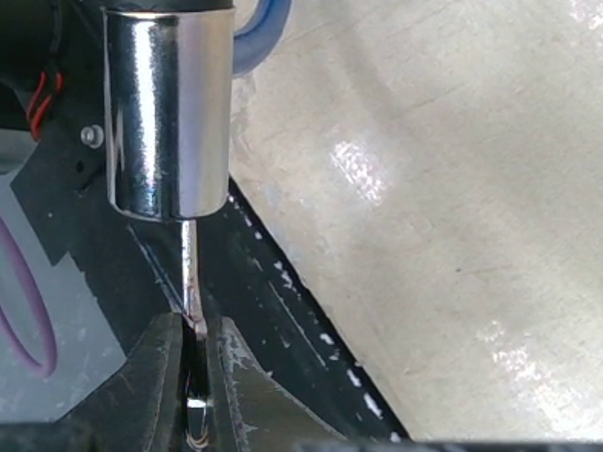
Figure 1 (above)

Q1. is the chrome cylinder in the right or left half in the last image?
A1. left

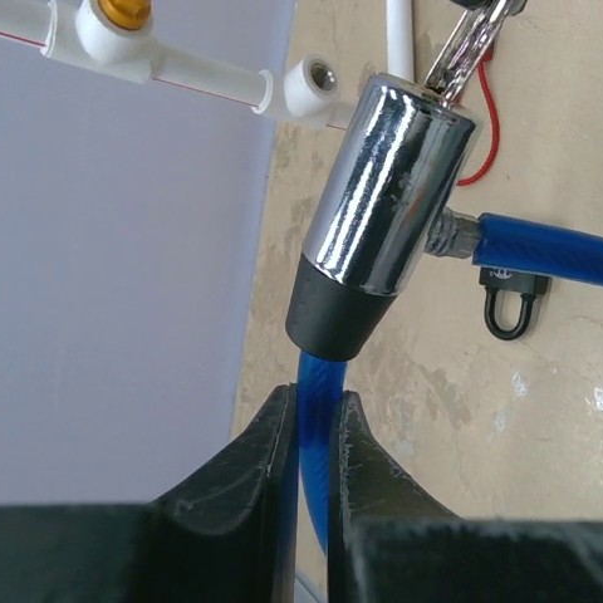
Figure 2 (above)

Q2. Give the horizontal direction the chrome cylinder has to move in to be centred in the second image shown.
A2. left

